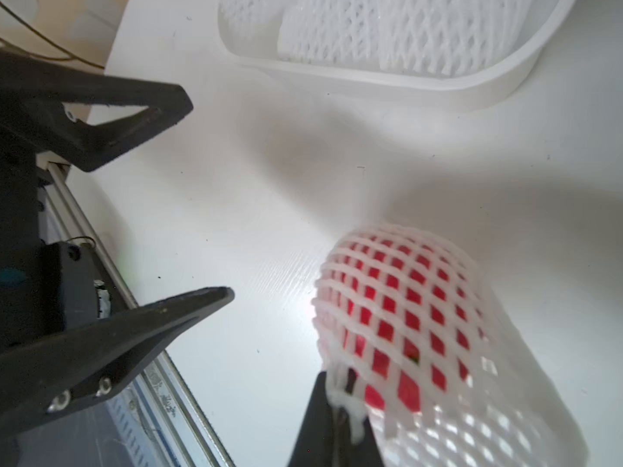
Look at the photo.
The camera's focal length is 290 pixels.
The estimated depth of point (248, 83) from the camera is 11.8 inches.
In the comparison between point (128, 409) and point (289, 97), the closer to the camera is point (289, 97).
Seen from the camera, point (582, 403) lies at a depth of 6.1 inches.
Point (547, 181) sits 6.4 inches from the camera.
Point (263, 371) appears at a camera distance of 11.0 inches.
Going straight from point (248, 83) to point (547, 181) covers 10.6 inches.
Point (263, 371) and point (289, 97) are 9.4 inches apart.
